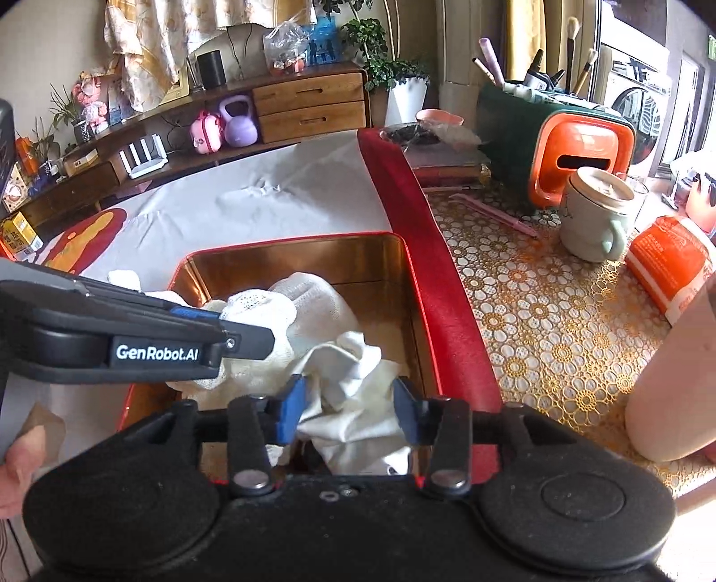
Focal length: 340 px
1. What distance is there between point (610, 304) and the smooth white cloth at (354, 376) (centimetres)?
27.0cm
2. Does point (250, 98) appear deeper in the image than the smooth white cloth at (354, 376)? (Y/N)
Y
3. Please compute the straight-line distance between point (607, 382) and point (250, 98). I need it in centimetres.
159.3cm
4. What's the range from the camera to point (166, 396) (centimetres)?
19.5cm
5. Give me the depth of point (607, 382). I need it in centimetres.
20.2cm
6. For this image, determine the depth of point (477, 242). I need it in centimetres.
32.3cm
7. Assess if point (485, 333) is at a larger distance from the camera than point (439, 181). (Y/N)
N
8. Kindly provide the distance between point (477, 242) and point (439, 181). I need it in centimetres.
11.0cm
